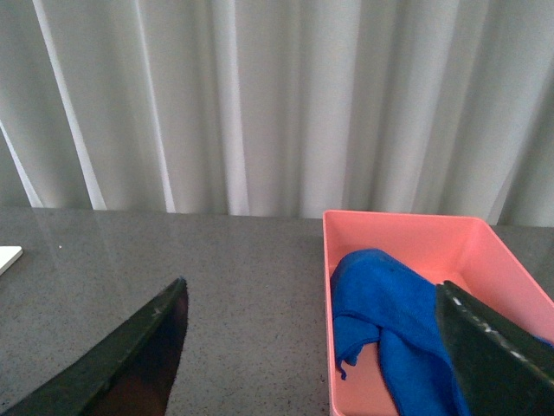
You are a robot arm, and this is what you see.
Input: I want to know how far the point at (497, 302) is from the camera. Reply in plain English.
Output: The distance from the camera to the point at (497, 302) is 0.479 metres.
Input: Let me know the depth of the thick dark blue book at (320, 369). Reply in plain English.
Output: I can't answer that: there isn't a thick dark blue book in the photo.
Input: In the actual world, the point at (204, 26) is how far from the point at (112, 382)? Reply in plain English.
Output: Straight-line distance, the point at (204, 26) to the point at (112, 382): 0.646 metres.
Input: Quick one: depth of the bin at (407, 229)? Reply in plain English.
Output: In this image, the depth of the bin at (407, 229) is roughly 0.559 metres.
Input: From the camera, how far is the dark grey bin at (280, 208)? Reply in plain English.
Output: I can't spot any dark grey bin.
